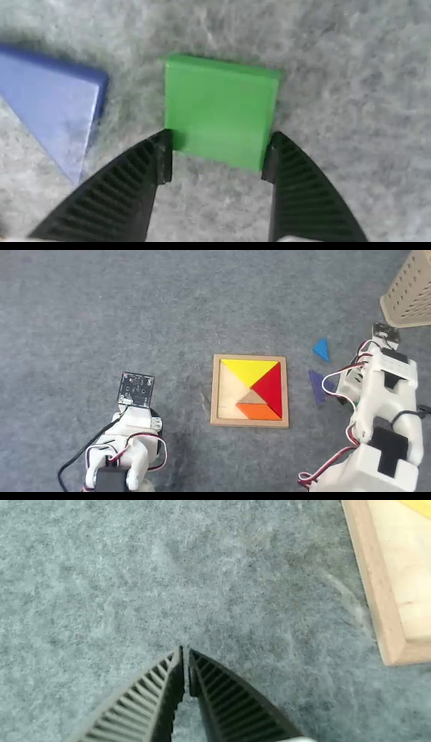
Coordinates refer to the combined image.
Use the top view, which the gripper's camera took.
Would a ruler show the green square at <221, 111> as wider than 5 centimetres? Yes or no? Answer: no
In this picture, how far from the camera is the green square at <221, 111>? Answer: 10.7 centimetres
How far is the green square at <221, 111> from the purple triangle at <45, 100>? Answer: 5.9 centimetres
